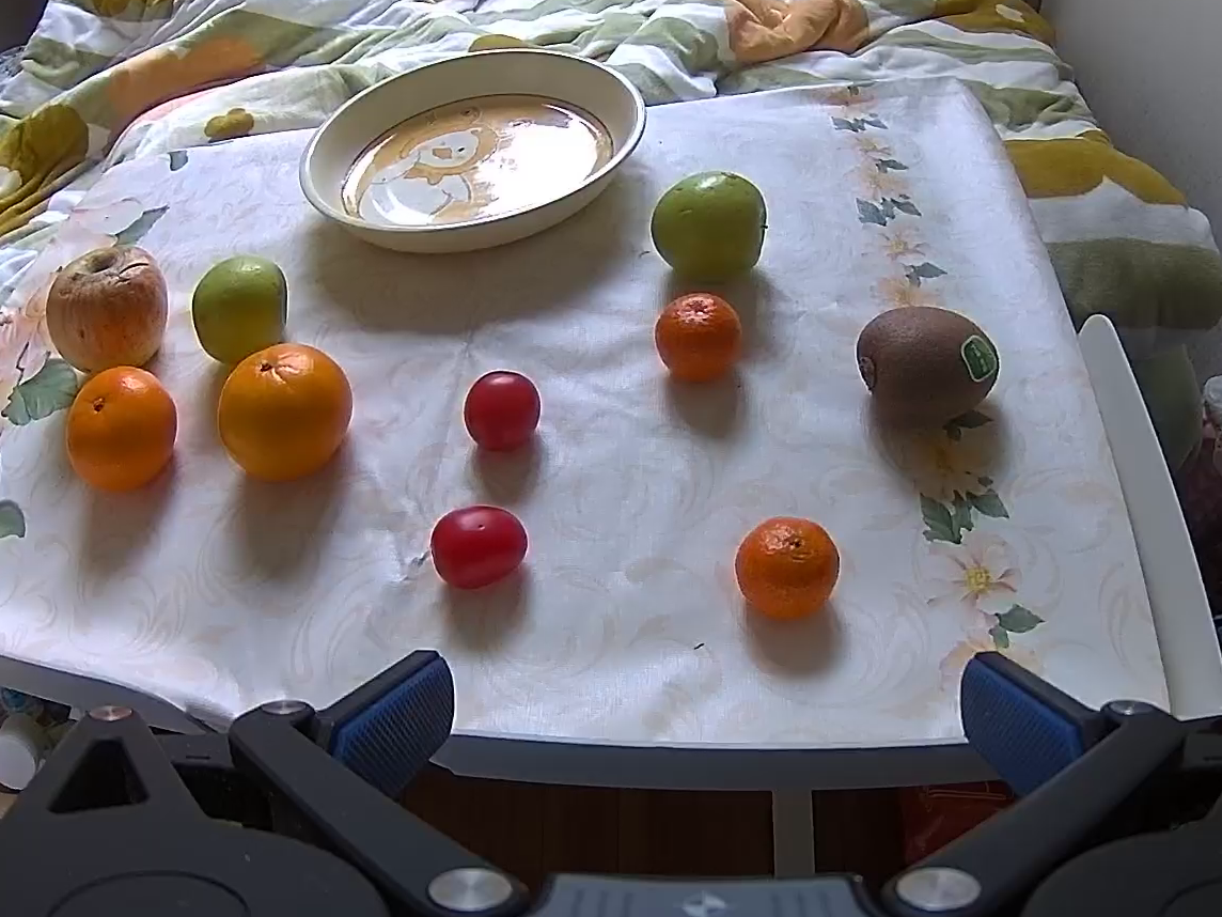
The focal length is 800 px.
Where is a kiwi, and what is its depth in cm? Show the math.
Pixel: (924, 360)
Endpoints: (927, 307), (927, 423)
Span in pixels = 423 − 307 = 116 px
True span ≈ 4.8 cm
Depth = focal length × true span / span in pixels = 800 × 4.8 / 116 = 33.1 cm
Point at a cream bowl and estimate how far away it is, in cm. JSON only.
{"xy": [568, 80], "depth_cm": 45.1}
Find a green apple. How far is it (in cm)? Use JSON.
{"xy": [241, 293], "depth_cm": 30.9}
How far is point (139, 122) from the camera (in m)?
0.759
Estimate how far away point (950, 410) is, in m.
0.312
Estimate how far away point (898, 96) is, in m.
0.482
